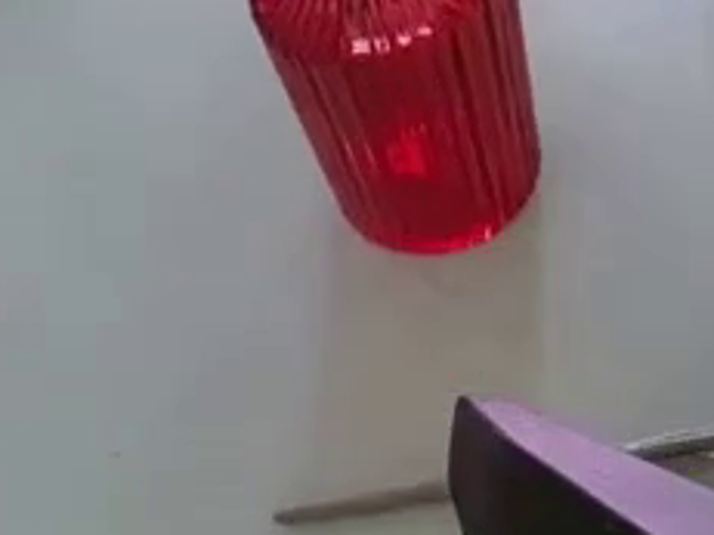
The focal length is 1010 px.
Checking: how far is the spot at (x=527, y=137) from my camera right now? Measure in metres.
It's roughly 0.28 metres from the lens.

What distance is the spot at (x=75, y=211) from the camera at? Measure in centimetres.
It's about 34 centimetres away.

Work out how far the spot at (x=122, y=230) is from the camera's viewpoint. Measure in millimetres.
Somewhere near 328 millimetres.

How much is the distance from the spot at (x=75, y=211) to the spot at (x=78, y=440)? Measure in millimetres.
I get 85 millimetres.

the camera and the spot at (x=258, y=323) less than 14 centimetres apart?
no

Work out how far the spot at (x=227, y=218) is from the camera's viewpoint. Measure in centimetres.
Approximately 32 centimetres.

